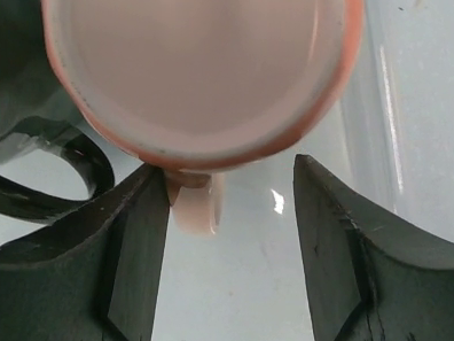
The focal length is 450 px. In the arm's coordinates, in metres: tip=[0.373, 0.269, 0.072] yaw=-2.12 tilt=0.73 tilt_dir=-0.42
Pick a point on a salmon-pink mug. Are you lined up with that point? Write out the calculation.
Salmon-pink mug: at (201, 10)
Spot straight below the gripper: (248, 133)
Gap right in the image ≈ -0.003 m
Gap up in the image ≈ 0.049 m
Image right, in the arm's axes = (cos(yaw), sin(yaw)) = (cos(-2.12), sin(-2.12)) = (-0.522, -0.853)
Image up, in the arm's axes = (-sin(yaw), cos(yaw)) = (0.853, -0.522)
Move = gap right × image right + gap up × image up = -0.003 × (-0.522, -0.853) + 0.049 × (0.853, -0.522) = (0.043, -0.023) m
Goal = tip + move = (0.373, 0.269) + (0.043, -0.023) = (0.416, 0.246) m
Length of the move = √(0.043² + (-0.023)²) = 0.049 m
Lined up (within 0.02 m)? 0.049 ≥ 0.02, so no
